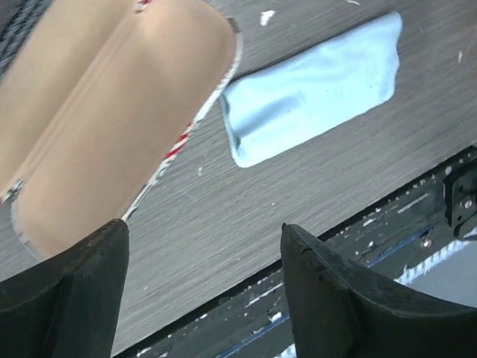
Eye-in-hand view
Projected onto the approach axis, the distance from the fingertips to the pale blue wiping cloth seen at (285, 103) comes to 12.7 cm.
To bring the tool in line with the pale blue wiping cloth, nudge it right.
